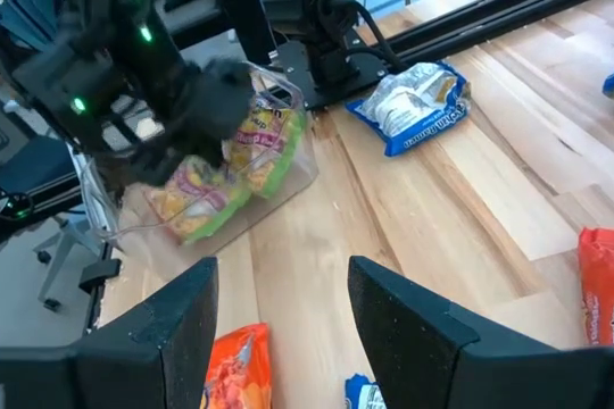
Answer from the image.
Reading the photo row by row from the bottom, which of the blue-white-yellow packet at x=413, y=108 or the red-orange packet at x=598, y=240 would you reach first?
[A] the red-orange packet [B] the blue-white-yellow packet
A
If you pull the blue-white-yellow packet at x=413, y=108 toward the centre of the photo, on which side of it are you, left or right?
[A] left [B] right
A
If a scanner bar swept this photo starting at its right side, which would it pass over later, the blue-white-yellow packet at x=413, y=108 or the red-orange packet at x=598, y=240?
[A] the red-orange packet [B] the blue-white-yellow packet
B
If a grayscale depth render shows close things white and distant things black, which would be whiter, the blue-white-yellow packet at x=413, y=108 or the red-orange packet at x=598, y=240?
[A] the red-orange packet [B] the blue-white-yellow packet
A
